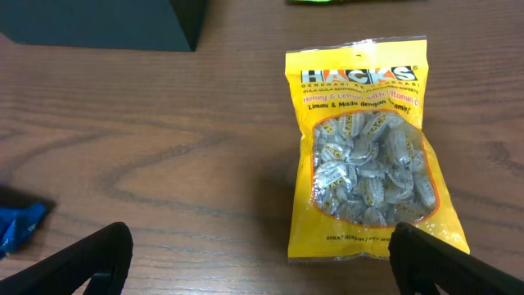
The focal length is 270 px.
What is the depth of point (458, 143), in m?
0.208
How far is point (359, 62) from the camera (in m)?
0.221
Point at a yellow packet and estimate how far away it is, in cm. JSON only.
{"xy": [372, 185], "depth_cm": 17.6}
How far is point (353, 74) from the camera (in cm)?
21.7
